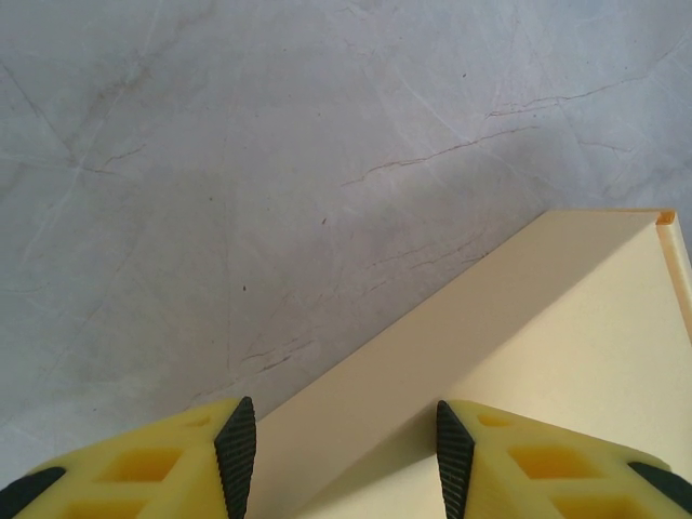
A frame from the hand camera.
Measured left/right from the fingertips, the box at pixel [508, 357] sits 39 millimetres to the right.
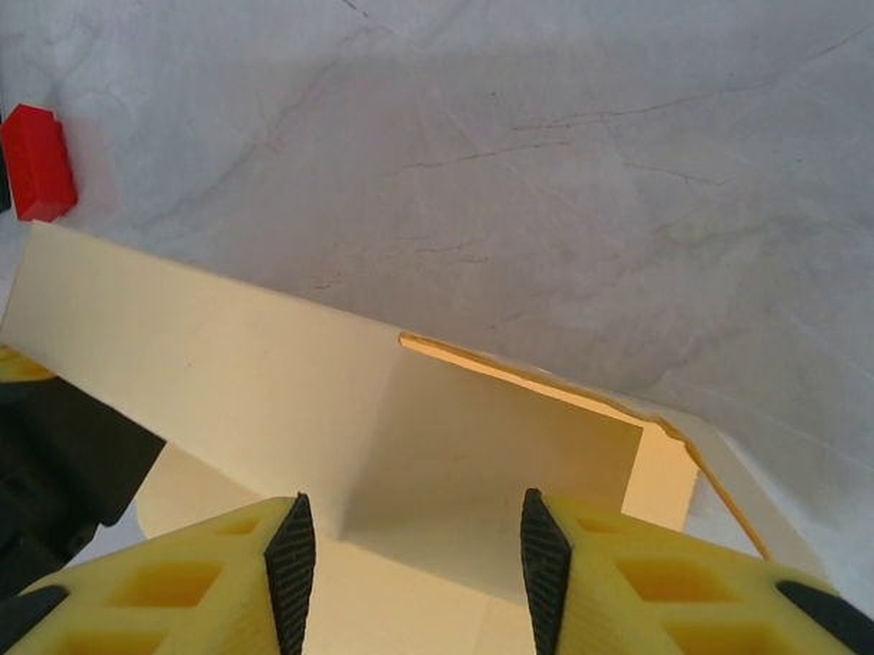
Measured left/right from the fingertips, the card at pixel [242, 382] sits 38 millimetres to the left.
